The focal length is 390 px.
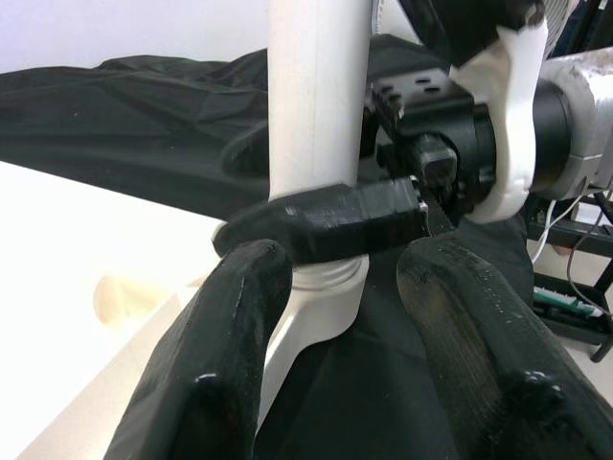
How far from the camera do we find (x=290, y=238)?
126 mm

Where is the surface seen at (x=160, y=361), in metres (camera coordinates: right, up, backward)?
(-0.024, -0.021, -0.062)

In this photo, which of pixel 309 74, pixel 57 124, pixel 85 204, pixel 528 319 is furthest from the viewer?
pixel 57 124

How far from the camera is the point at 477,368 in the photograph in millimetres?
61

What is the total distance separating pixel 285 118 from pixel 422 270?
0.085 metres

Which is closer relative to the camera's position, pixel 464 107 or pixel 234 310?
pixel 234 310

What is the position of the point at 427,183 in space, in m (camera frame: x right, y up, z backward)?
(0.040, 0.016, -0.133)

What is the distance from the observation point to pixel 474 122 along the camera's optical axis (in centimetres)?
14.0

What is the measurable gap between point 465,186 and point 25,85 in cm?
52.2

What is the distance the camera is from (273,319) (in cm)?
9.4

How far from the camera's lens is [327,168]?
0.481 feet

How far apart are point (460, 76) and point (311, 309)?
11.4 cm

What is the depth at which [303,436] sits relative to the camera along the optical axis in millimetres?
152

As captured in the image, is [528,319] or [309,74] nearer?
[528,319]

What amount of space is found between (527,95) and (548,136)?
0.093ft

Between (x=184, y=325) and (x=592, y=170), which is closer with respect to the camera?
(x=184, y=325)

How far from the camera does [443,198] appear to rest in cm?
14.5

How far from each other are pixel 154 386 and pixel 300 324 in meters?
0.121

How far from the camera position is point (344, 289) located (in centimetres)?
17.6

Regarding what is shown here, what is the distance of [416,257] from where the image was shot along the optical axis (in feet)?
0.293

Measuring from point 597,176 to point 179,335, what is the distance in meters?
0.172

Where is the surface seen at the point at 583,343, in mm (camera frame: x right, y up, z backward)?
(710, -298, -1005)

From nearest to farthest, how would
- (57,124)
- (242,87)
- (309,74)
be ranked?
1. (309,74)
2. (57,124)
3. (242,87)
